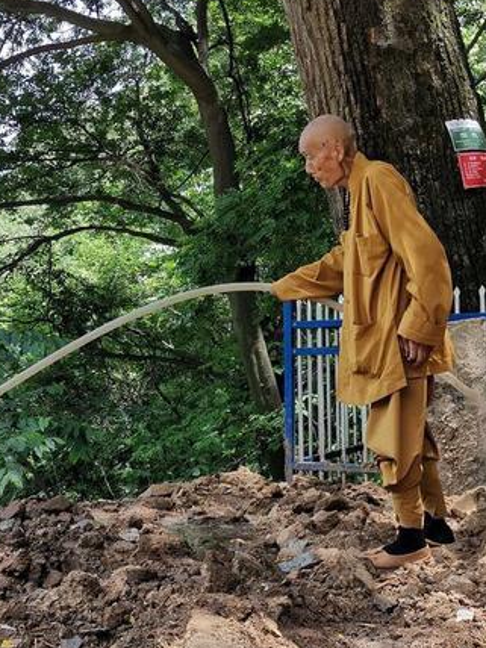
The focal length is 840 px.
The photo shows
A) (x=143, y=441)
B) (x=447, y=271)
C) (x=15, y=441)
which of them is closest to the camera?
(x=447, y=271)

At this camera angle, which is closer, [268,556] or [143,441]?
[268,556]

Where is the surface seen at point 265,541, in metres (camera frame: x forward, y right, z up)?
(4.03, 0.10, -1.02)

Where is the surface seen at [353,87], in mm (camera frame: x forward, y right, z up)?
(5036, 662, 1423)

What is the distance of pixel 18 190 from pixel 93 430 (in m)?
5.44

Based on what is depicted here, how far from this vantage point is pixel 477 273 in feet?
16.9

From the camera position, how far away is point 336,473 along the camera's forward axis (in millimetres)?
6337

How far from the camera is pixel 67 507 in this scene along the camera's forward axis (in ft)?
15.0

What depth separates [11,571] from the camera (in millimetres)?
3595

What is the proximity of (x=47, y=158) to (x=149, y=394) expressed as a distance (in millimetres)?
3465

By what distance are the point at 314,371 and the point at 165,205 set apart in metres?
6.01

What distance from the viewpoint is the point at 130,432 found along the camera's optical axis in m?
10.2

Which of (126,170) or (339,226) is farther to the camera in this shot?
(126,170)

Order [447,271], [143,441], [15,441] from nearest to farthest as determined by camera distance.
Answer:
[447,271] < [15,441] < [143,441]

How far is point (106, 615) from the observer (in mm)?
3118

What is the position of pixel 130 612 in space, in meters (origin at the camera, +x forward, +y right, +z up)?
(3.15, -0.42, -1.06)

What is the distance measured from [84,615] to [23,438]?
2.17 metres

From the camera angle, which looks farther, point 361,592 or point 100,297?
point 100,297

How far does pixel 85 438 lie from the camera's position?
24.9 ft

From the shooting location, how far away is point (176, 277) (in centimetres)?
1052

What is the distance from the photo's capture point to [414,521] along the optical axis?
11.7 ft

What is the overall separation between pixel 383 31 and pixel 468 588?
3235 mm

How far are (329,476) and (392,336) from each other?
3.13m
